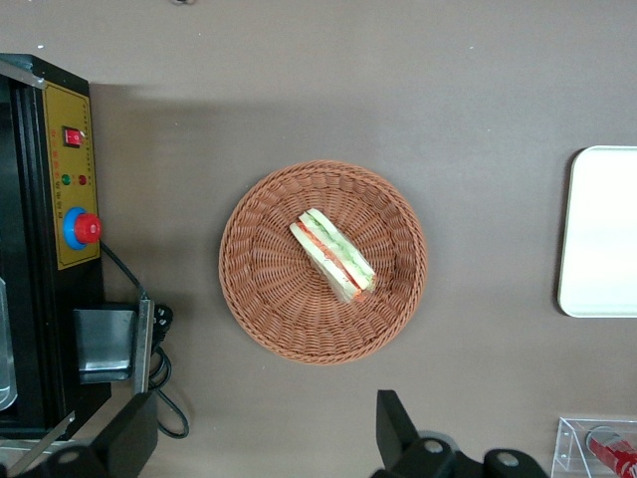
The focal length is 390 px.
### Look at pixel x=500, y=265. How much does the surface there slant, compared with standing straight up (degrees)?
90

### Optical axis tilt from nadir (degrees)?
7

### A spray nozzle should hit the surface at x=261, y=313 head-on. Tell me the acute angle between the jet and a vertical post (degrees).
50

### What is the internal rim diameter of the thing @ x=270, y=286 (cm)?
27

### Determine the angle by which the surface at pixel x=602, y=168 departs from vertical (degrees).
89

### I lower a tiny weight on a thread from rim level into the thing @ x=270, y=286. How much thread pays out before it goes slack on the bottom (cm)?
4

